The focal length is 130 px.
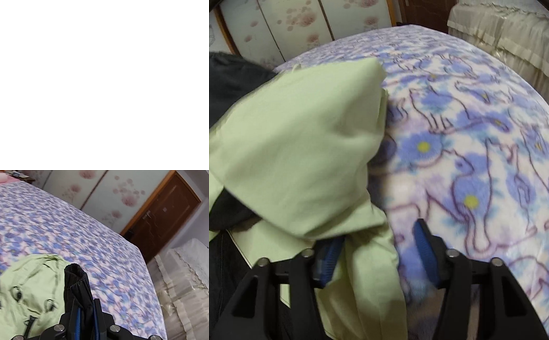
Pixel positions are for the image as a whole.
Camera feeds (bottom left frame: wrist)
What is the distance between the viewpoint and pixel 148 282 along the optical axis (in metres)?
0.886

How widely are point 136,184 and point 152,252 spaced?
1.649m

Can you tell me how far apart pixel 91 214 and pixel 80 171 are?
0.679 meters

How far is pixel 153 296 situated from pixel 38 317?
27.68 inches

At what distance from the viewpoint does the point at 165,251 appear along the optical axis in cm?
178.9

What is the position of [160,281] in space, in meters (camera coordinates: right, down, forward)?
(0.665, 0.289, 1.454)

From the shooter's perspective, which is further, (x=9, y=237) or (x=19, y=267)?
(x=9, y=237)

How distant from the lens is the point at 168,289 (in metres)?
1.265

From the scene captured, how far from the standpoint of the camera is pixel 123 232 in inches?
79.77

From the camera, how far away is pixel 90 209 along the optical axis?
1.865 metres

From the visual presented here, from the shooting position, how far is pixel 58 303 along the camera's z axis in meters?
0.321

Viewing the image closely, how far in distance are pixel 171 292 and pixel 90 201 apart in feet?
5.114

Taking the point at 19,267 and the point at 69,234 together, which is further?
the point at 69,234

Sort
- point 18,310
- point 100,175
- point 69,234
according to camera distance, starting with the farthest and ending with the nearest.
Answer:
point 100,175 > point 69,234 > point 18,310

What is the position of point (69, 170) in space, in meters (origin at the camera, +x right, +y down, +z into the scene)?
(-0.439, -1.227, 1.568)

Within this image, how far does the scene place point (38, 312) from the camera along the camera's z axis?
290 mm

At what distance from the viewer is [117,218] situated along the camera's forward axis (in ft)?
6.339
